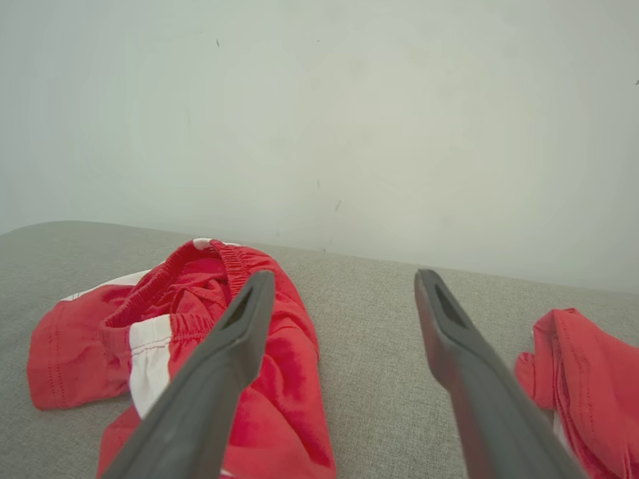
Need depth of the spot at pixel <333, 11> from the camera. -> 45.6 cm
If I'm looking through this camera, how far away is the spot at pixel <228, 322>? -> 9.0 cm
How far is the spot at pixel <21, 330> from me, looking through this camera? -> 31.1 cm
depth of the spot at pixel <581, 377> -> 17.9 cm
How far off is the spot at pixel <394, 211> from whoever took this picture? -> 54.5 cm
